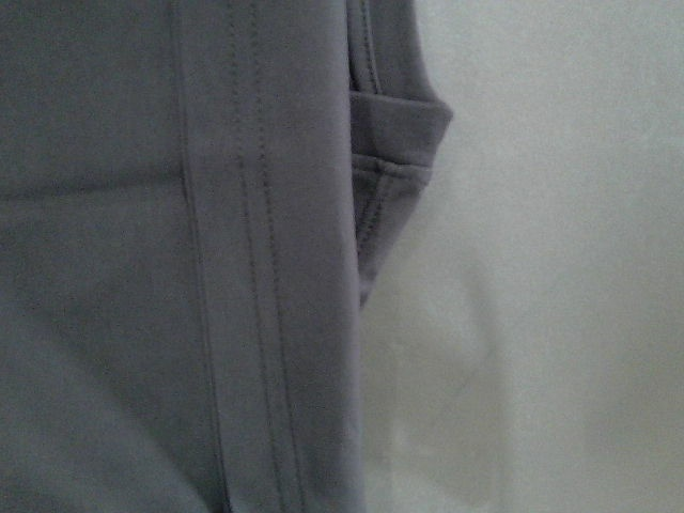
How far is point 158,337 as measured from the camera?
5.56 inches

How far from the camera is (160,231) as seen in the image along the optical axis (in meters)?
0.14

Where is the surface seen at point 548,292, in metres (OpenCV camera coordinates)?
(0.067, 0.012, 0.160)

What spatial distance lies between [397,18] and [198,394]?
12.4 cm

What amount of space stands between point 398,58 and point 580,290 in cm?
9.4

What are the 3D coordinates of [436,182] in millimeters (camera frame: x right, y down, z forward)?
(29, -22, 152)

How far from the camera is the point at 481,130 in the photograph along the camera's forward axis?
0.502ft

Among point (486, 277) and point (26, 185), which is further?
point (486, 277)

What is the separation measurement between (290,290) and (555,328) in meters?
0.09

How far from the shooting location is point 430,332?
0.15 m

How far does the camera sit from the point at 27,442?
136 millimetres

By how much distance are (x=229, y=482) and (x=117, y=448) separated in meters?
0.03

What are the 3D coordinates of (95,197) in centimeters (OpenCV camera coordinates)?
(-6.8, -1.6, 13.6)

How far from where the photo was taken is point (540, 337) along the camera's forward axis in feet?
0.53

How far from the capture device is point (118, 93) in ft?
0.44

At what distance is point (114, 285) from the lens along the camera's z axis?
0.14 m

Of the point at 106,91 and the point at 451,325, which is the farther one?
the point at 451,325

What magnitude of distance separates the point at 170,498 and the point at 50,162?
0.330ft

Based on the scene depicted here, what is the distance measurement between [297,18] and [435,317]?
9.5 centimetres

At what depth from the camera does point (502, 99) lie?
6.04 inches
